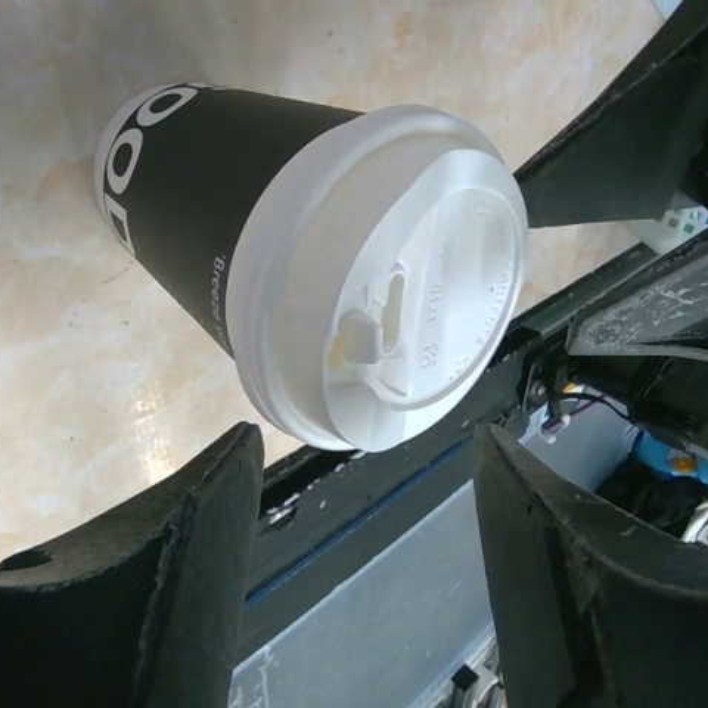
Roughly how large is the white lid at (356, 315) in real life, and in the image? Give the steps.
Physical size ≈ 8.0 cm
Opposite edges: (296, 435), (455, 118)
Apparent size = √((455 − 296)² + (435 − 118)²) = 355 px
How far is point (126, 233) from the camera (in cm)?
19.0
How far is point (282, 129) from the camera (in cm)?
15.2
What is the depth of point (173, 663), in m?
0.08
